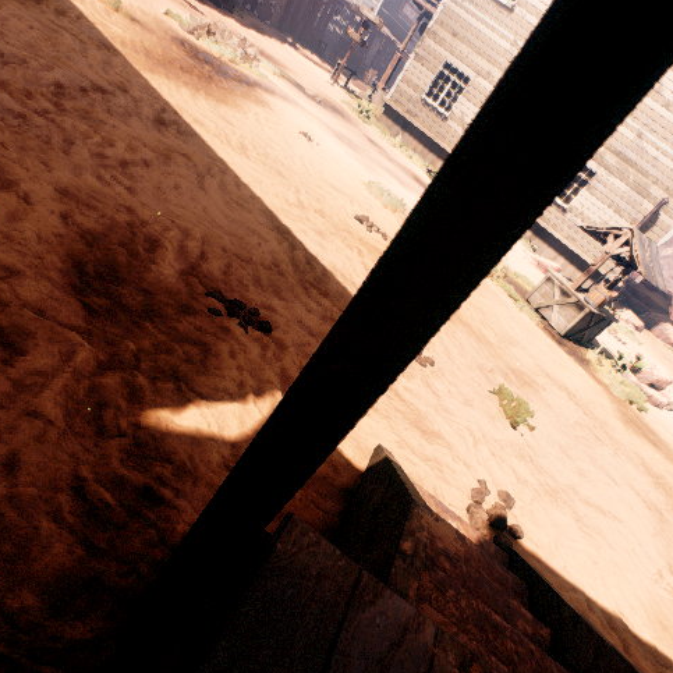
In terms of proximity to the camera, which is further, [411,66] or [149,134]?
[411,66]

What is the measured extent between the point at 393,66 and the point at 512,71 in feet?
87.1

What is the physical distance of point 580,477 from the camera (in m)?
4.65

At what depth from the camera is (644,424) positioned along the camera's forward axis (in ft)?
26.6

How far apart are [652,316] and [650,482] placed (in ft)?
62.6

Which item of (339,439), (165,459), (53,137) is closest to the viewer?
(339,439)

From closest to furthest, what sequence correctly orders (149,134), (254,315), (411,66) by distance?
1. (254,315)
2. (149,134)
3. (411,66)

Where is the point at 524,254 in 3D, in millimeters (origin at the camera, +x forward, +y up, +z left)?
(15461, 2698, -6413)

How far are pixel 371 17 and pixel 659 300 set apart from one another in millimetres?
19925

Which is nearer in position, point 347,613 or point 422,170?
point 347,613

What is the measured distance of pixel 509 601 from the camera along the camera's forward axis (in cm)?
212

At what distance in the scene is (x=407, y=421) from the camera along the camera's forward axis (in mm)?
3611

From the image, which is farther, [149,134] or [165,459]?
[149,134]

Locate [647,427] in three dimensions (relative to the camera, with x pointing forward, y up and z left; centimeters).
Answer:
(808, -171, -574)

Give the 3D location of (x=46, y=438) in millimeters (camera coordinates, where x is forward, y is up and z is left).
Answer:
(1672, -395, 1101)

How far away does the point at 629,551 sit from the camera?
13.1 feet

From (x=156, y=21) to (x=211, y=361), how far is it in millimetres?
10377

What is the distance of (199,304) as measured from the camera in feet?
10.4

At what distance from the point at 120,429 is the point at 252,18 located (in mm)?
28048

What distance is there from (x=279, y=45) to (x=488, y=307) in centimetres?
2003

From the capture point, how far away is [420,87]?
19.1 m

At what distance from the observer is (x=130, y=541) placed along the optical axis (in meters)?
1.55

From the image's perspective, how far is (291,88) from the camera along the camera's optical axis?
46.5 feet
